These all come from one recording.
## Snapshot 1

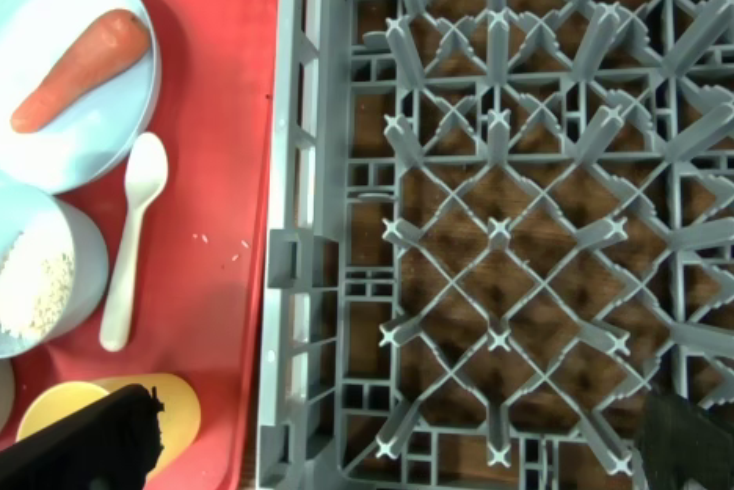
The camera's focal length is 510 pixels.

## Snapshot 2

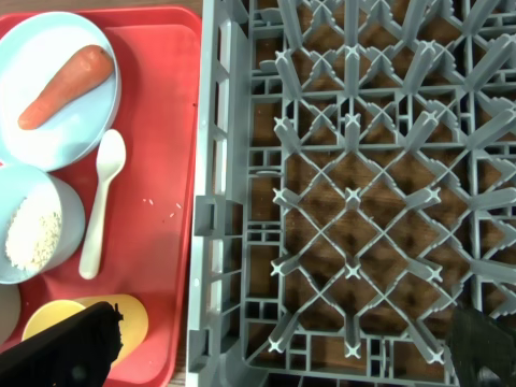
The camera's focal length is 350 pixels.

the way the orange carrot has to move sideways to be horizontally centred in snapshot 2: right.
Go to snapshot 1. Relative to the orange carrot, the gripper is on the right.
